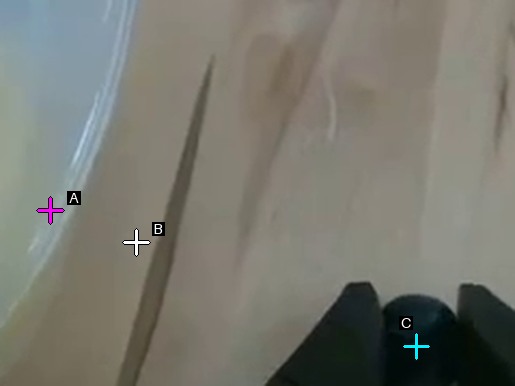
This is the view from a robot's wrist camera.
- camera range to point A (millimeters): 86
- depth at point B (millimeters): 125
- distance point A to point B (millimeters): 39
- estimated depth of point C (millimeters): 102
